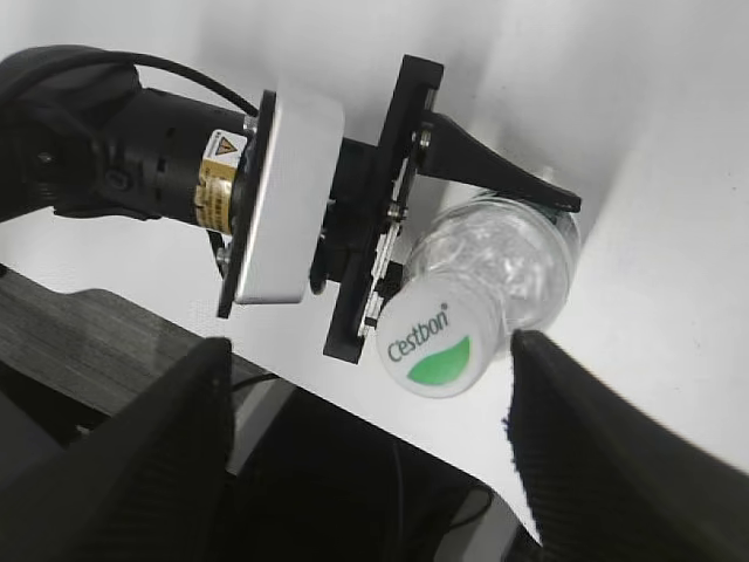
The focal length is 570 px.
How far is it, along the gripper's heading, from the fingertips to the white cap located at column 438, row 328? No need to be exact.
32 millimeters
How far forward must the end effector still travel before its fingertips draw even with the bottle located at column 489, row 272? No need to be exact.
73 millimeters
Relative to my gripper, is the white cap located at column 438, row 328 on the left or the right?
right
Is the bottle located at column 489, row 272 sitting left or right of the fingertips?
right
